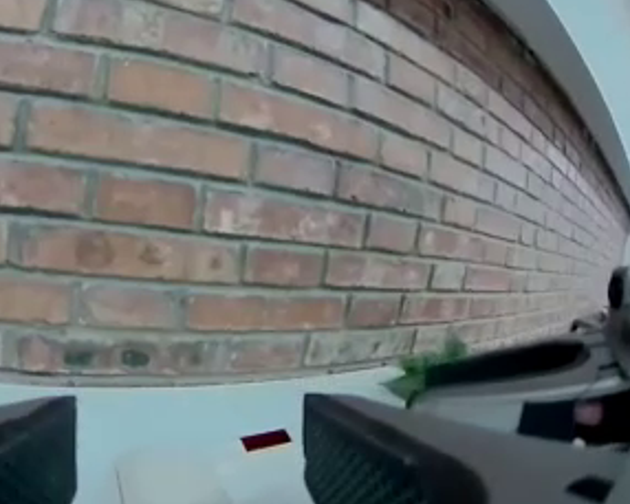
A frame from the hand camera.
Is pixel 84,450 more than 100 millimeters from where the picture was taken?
Yes

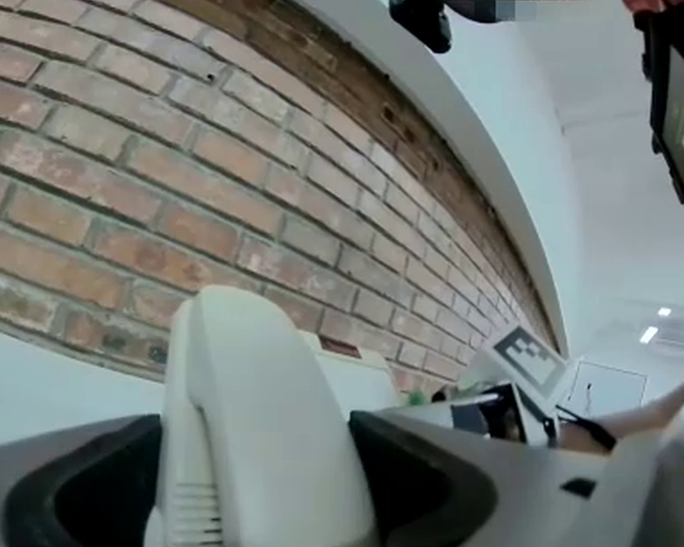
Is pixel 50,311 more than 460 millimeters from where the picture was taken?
No

